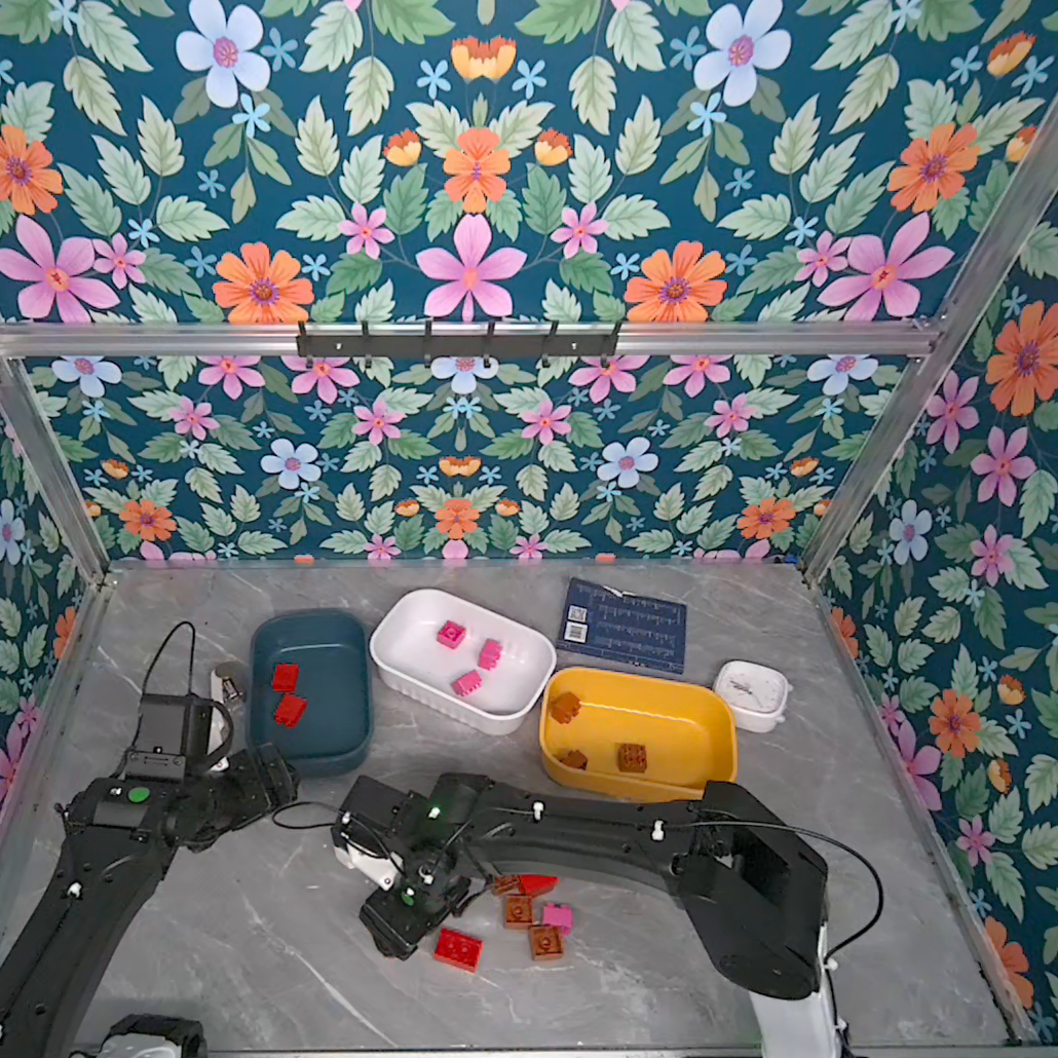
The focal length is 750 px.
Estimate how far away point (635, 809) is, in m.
0.542
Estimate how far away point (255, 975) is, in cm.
83.2
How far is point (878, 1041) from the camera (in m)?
0.794
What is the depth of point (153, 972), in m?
0.836
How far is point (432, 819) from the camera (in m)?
0.624
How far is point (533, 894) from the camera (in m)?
0.875
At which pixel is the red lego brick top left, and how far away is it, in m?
(290, 714), 1.034 m
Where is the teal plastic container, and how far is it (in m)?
(334, 712), 1.034 m
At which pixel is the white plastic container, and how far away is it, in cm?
(500, 691), 106.4 cm
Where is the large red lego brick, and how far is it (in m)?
(454, 949), 0.839 m
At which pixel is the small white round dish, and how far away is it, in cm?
(757, 694), 102.4 cm
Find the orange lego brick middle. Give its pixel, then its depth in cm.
(518, 913), 86.4 cm
